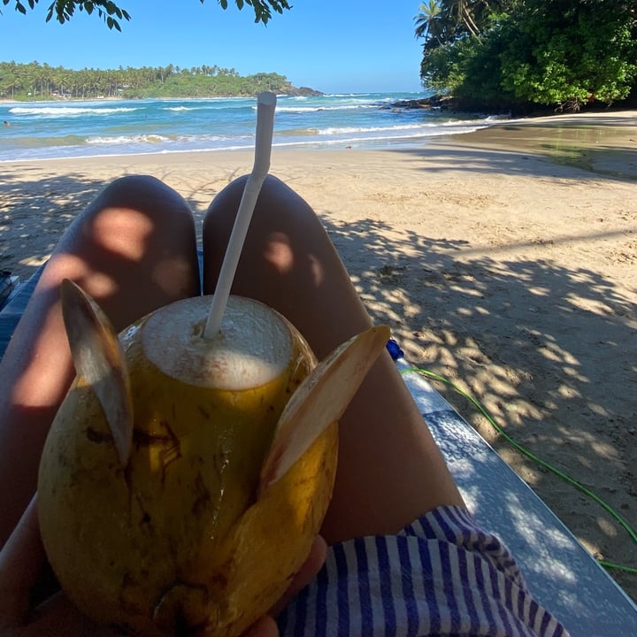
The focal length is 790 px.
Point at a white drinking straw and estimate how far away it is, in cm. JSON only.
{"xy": [244, 211], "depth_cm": 47.4}
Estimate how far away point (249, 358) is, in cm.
49.2
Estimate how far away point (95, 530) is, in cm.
47.2
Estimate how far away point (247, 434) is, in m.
0.476
